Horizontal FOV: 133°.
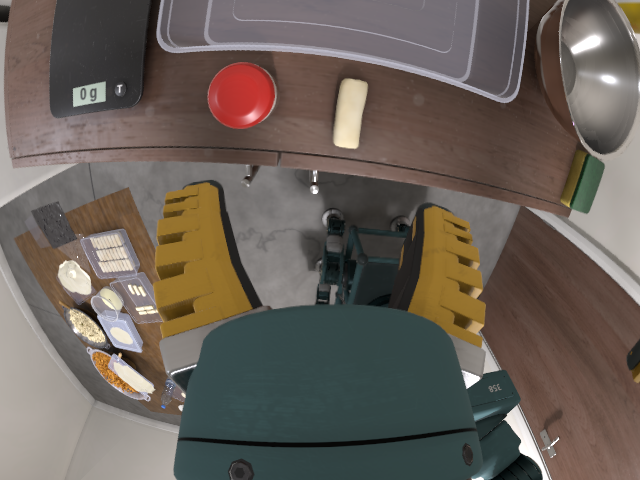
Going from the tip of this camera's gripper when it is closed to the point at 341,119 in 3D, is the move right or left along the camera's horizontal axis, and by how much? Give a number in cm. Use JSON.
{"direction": "right", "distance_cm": 2.1}

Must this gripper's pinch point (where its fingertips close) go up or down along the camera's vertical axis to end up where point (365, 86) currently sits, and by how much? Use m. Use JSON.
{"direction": "up", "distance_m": 0.147}

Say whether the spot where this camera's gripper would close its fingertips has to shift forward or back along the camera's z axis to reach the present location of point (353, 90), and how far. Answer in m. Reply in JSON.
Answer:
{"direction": "forward", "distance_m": 0.124}

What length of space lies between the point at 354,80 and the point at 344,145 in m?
0.068

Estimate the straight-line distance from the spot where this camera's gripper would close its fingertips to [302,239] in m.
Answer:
1.154

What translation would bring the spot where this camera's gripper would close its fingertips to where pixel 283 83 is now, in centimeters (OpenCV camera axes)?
(-3.8, -15.9, 13.7)

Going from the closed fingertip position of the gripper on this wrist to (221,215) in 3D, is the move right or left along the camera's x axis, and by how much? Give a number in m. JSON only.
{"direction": "left", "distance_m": 0.035}

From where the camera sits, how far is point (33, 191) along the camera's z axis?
3.340 feet

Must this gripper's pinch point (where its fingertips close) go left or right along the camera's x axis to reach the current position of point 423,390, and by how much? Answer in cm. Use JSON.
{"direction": "right", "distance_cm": 1.6}

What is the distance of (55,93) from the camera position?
204 mm

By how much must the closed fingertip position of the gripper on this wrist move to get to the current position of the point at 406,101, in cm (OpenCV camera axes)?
(9.5, -14.8, 15.0)

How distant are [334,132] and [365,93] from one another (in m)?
0.052

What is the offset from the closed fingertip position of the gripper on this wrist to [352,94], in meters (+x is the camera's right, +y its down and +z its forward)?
(0.032, -0.137, 0.126)

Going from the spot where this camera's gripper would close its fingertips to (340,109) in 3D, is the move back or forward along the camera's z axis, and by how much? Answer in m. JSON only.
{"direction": "forward", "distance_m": 0.135}

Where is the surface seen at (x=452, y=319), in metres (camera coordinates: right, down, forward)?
(0.037, 0.022, 0.069)

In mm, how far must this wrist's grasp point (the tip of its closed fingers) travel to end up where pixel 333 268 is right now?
734

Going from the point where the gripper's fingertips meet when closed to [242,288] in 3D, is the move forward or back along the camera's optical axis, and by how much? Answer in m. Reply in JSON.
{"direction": "back", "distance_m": 0.048}

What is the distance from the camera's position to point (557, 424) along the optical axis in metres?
0.696

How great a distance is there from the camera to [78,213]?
1.123 m

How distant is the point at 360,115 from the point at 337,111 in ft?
0.077
